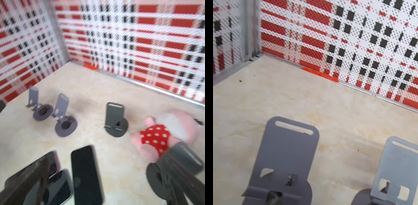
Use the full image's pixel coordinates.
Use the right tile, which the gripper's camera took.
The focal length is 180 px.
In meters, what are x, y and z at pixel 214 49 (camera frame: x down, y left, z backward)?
(-0.118, 0.225, -0.519)

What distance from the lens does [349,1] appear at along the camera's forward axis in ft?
1.535

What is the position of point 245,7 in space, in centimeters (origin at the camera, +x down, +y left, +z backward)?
(-22.5, 16.4, -53.2)

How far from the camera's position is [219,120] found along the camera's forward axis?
0.367m

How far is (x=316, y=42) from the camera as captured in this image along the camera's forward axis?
1.838ft

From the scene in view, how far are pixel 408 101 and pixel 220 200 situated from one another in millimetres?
533

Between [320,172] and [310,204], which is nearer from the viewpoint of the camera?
[310,204]

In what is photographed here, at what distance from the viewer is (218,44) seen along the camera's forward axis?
0.521 metres

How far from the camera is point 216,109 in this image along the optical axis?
15.30 inches

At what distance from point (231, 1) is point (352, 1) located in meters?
0.291

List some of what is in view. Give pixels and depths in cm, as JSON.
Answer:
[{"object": "purple stand", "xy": [284, 153], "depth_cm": 22.1}]

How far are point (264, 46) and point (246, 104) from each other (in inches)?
10.61

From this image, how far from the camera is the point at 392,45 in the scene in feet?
1.590

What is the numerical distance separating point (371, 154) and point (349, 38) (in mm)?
326

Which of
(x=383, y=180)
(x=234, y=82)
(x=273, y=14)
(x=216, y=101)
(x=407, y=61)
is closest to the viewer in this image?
(x=383, y=180)

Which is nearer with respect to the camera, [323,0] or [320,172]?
[320,172]

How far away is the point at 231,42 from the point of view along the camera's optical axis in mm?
560

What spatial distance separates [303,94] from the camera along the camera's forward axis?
0.462 metres
